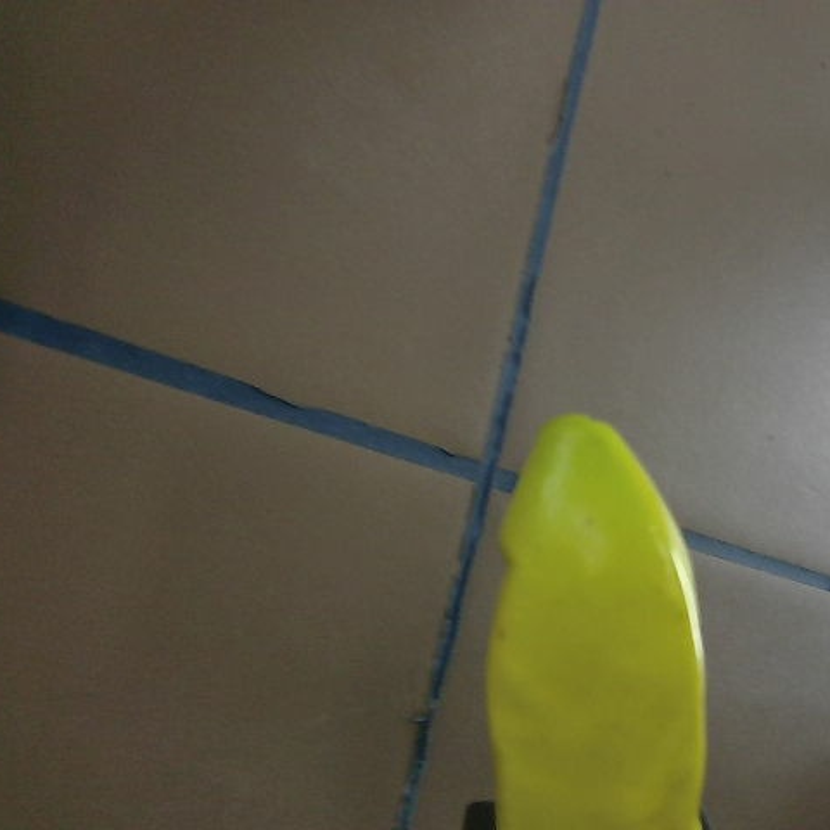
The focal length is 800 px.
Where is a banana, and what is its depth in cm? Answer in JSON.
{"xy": [595, 687], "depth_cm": 15.0}
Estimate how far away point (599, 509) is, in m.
0.160
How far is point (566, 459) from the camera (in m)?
0.170
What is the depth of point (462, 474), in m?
0.368
